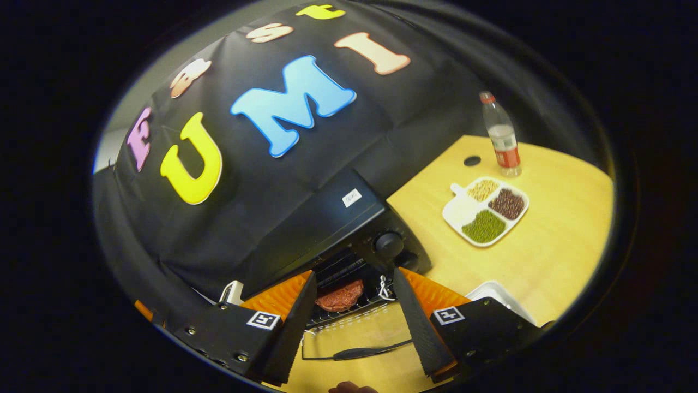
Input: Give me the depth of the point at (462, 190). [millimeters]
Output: I'd estimate 343 millimeters.
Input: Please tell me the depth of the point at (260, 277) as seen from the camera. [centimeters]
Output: Somewhere near 27.1 centimeters.
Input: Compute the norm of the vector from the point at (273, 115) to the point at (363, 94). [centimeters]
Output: About 28.8 centimeters apart.
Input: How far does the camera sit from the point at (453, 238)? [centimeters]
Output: It's roughly 29.5 centimeters from the lens.
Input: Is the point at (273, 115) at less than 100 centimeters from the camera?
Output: yes
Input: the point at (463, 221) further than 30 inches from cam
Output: no
